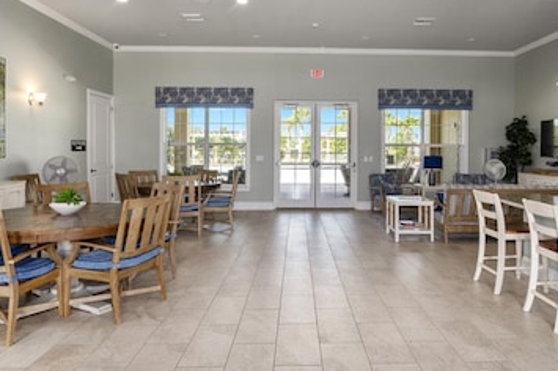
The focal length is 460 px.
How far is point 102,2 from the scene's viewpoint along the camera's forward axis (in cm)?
626

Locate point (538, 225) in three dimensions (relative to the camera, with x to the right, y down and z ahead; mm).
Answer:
(1966, 301, 3395)

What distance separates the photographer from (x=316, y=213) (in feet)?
29.2

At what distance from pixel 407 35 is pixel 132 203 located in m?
6.03

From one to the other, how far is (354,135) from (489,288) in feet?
17.7

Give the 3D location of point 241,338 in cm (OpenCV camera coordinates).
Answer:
(-24, 101, 318)

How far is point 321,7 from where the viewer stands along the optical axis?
6.22 metres

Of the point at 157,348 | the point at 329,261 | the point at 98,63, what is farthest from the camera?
the point at 98,63

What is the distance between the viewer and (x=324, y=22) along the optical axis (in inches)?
277

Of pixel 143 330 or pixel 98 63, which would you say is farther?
pixel 98 63

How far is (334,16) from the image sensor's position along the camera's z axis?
6678mm

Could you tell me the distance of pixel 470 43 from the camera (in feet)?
26.8

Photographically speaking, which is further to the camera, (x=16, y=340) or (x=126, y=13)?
(x=126, y=13)

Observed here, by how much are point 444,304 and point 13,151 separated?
5409mm

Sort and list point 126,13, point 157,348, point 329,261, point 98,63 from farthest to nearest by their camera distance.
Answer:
point 98,63, point 126,13, point 329,261, point 157,348

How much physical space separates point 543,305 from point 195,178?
4.40 meters

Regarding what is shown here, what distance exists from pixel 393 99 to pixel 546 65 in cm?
276

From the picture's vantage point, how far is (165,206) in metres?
3.77

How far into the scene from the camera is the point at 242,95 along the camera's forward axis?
9.06 metres

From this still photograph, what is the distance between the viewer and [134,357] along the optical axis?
9.68 feet

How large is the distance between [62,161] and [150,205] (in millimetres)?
2635

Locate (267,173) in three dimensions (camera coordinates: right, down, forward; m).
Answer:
(-0.20, -0.26, 9.31)

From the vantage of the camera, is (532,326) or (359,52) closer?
(532,326)
